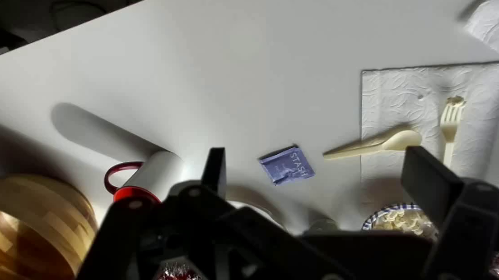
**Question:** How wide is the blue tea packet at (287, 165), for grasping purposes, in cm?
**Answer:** roughly 7.5 cm

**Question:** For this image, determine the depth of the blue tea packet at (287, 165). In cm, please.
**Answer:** roughly 55.9 cm

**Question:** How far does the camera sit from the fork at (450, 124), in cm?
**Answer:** roughly 46.1 cm

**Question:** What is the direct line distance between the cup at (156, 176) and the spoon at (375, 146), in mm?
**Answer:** roughly 347 mm

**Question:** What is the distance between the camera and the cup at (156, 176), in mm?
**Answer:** roughly 535 mm

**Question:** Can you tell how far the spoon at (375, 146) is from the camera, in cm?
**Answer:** roughly 50.1 cm

